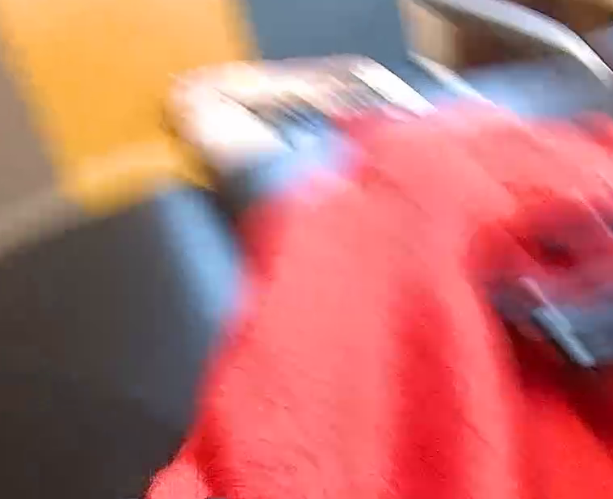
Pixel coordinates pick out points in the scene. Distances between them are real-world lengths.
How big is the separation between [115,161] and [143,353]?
2.185 ft

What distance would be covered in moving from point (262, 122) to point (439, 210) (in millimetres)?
533

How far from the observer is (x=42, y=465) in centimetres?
18.4

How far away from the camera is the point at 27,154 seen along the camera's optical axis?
0.76m

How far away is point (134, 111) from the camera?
0.81 m

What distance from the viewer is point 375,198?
0.741 ft

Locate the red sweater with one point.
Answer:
(464,463)

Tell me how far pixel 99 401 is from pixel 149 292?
0.242ft

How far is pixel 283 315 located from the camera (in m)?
0.16

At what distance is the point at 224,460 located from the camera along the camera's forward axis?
0.366 feet

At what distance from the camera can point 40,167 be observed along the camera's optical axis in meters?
0.77

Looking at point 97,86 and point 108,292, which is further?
point 97,86

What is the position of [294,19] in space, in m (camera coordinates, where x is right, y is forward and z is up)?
(0.004, 0.839, 0.423)

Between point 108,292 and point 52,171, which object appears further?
point 52,171

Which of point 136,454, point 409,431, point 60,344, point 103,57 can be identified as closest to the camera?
point 409,431

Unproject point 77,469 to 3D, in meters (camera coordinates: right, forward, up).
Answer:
(-0.098, 0.182, -0.094)

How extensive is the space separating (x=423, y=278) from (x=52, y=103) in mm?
772

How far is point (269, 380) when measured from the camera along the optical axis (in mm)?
138
